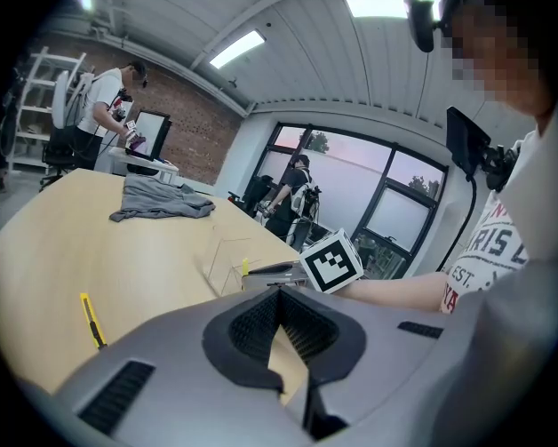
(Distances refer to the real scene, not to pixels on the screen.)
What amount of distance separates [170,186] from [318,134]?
2.839 meters

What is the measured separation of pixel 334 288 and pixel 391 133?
2638 millimetres

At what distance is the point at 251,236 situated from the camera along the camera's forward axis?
0.608 metres

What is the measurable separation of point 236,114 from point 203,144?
129.5cm

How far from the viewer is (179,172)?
2.816 metres

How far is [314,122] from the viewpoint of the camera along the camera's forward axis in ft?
7.745

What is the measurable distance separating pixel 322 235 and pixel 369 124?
6.719ft

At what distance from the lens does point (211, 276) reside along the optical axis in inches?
10.18

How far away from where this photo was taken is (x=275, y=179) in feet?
9.690

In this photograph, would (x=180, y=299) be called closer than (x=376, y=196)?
Yes

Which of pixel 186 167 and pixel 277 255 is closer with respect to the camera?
pixel 277 255

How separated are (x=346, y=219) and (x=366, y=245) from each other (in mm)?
543

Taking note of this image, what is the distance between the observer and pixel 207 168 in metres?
3.294

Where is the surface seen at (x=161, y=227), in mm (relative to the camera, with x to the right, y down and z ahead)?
(-359, 14, 333)

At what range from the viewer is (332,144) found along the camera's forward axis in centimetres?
227.1

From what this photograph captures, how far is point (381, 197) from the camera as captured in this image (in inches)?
71.27

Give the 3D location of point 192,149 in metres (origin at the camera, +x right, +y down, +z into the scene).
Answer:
(-2.172, -1.848, 2.773)

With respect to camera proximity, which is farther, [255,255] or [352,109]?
[352,109]

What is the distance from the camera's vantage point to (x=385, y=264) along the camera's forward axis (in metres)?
1.717

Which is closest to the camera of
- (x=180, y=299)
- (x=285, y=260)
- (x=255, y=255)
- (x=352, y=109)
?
(x=180, y=299)

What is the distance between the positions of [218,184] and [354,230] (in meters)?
3.619

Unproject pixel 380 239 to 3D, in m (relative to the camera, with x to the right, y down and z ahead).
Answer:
(1.558, 0.249, 1.767)

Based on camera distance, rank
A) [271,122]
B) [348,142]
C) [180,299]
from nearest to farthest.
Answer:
[180,299], [348,142], [271,122]
